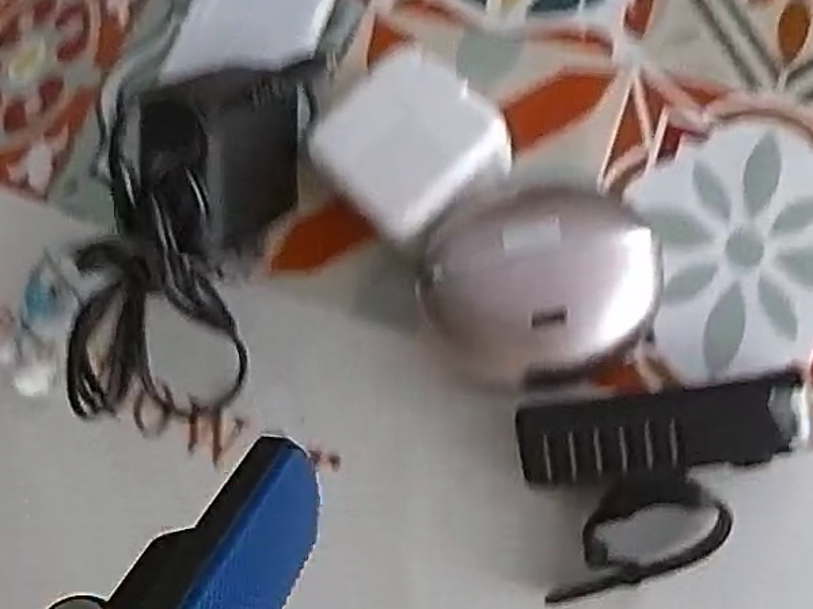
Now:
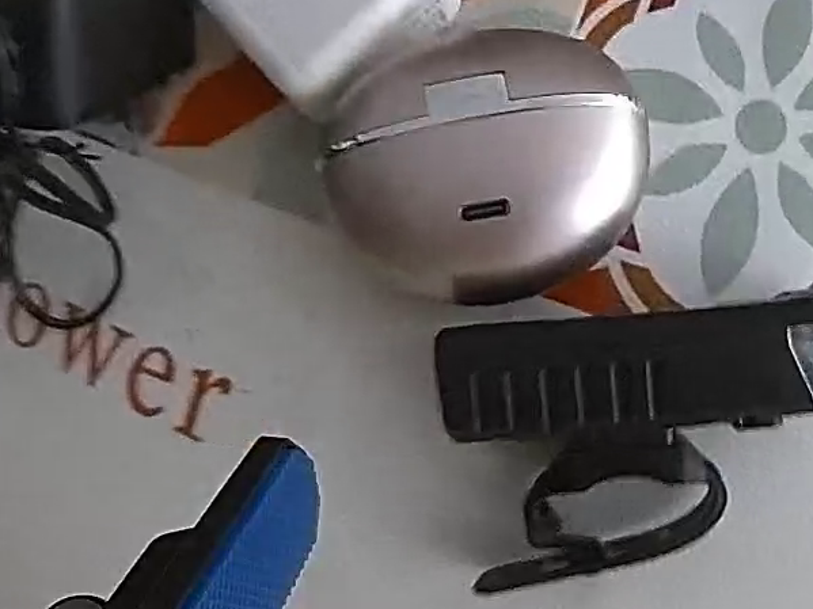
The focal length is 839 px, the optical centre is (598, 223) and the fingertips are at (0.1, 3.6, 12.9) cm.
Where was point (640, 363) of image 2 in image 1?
[666, 422]
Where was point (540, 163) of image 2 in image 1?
[587, 283]
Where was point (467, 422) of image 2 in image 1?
[541, 472]
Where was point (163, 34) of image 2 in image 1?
[276, 184]
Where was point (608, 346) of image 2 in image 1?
[643, 410]
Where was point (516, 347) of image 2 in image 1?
[577, 414]
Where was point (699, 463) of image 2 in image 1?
[710, 497]
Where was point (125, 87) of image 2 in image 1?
[248, 226]
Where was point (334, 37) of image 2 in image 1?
[424, 192]
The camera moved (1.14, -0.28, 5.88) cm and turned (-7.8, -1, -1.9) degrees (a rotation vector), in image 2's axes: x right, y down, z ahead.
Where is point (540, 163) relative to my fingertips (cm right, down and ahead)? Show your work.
Match in image 1: (587, 283)
Lens distortion: small
With the camera's turn undone = (587, 283) rotated by (7.8, 1, 1.9) degrees = (602, 168)
Shift in x = 602 − 540 = 62 px
Pixels from centre = 602 − 598 = 4 px
Depth = (focal length × move right − pixels from centre × move ahead) ÷ shift = (839 × 1.14 − 4 × 5.88) ÷ 62 = (956.46 − 23.52) ÷ 62 = 932.94 ÷ 62 = 15.0 cm
Right of the camera = (x − centre x) × depth ÷ focal length = (540 − 598) × 15.0 ÷ 839 = -1.0 cm
Down from the camera = (y − centre y) × depth ÷ focal length = (163 − 223) × 15.0 ÷ 839 = -1.1 cm
Offset = (right, down, depth) − fingertips = (-1.0, -1.1, 15.0) − (0.1, 3.6, 12.9) = (-1.1, -4.7, 2.1) cm
Would the fingertips close on that exact spot? no
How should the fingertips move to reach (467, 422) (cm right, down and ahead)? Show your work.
Match in image 1: (541, 472)
Lens distortion: small
With the camera's turn undone = (541, 472) rotated by (7.8, 1, 1.9) degrees = (551, 350)
Shift in x = 551 − 467 = 84 px
Pixels from centre = 551 − 598 = -47 px
Depth = (focal length × move right − pixels from centre × move ahead) ÷ shift = (839 × 1.14 − (-47) × 5.88) ÷ 84 = (956.46 − (-276.36)) ÷ 84 = 1232.82 ÷ 84 = 14.7 cm
Right of the camera = (x − centre x) × depth ÷ focal length = (467 − 598) × 14.7 ÷ 839 = -2.3 cm
Down from the camera = (y − centre y) × depth ÷ focal length = (422 − 223) × 14.7 ÷ 839 = 3.5 cm
Offset = (right, down, depth) − fingertips = (-2.3, 3.5, 14.7) − (0.1, 3.6, 12.9) = (-2.4, -0.1, 1.8) cm
Would the fingertips close on that exact spot? no
